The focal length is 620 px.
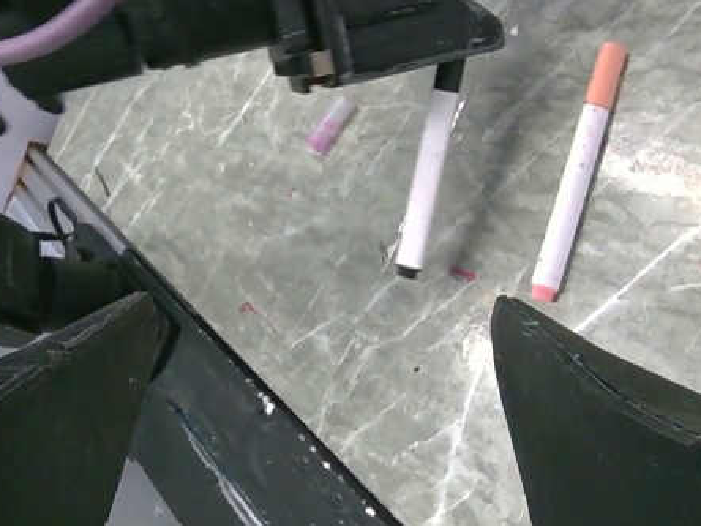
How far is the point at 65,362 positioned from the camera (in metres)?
0.104

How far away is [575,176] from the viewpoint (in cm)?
28.0

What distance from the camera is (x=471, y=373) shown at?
0.313m

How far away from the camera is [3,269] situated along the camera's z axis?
0.429 metres

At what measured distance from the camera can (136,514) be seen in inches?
18.45

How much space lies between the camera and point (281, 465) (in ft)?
1.262

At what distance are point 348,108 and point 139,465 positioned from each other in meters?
0.310

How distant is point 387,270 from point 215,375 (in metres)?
0.161

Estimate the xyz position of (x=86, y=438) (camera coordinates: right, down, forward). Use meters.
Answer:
(-0.048, 0.032, 0.113)

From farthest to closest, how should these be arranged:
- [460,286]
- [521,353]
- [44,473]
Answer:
[460,286] → [521,353] → [44,473]

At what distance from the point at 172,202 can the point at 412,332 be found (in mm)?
263

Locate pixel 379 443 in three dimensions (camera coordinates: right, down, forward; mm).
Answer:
(16, 98, 343)

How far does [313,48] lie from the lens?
0.235m

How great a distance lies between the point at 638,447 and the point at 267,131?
395 mm

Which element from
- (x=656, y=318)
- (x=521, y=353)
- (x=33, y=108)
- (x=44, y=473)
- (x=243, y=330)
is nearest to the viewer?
(x=44, y=473)

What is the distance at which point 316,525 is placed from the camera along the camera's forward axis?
36.0 cm

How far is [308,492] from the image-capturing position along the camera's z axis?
1.209ft

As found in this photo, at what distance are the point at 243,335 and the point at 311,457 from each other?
0.327 feet

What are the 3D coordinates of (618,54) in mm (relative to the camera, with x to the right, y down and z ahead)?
(121, -95, 277)

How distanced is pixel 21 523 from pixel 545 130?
27.7cm

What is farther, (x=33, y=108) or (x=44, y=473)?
(x=33, y=108)

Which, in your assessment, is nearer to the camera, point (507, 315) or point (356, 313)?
point (507, 315)

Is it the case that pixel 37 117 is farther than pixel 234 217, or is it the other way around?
pixel 37 117
